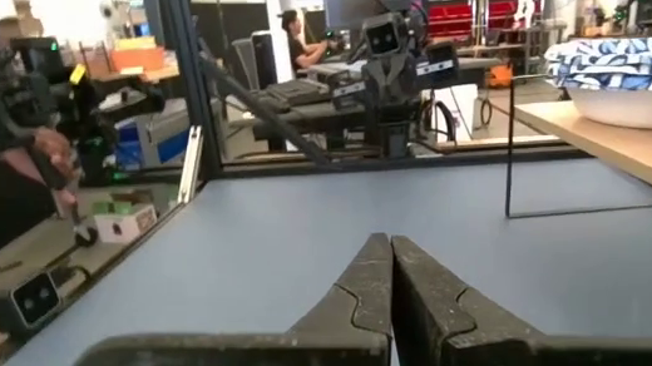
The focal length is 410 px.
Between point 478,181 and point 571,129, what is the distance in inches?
11.94

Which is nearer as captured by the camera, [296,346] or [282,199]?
[296,346]

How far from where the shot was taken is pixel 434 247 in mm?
470

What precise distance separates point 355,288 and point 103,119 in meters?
0.872

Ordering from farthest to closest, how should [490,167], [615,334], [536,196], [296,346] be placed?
[490,167] > [536,196] > [615,334] > [296,346]

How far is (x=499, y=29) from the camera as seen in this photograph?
12.174 ft

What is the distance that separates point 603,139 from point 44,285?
0.524m

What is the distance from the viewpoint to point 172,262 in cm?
50.4

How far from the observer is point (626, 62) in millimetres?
288

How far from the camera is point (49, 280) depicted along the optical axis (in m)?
0.417

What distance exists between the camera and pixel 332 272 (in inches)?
17.54

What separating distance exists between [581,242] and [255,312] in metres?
0.367

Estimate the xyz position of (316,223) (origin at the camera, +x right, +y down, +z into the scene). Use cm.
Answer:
(-1.2, 5.7, 56.6)

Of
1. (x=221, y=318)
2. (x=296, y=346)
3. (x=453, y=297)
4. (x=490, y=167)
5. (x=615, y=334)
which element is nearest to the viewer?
(x=296, y=346)

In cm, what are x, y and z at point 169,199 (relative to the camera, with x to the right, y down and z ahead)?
(-26.9, 2.9, 71.7)

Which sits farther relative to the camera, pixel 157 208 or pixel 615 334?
pixel 157 208

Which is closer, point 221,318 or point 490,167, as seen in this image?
point 221,318

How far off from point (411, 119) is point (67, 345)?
598 mm

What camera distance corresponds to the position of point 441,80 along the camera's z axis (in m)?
0.569

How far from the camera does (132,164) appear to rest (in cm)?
90.4

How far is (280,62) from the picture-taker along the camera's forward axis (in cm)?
185.7

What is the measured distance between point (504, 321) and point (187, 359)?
4.7 cm

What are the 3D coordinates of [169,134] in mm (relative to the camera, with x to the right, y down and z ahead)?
(-939, -292, 2504)
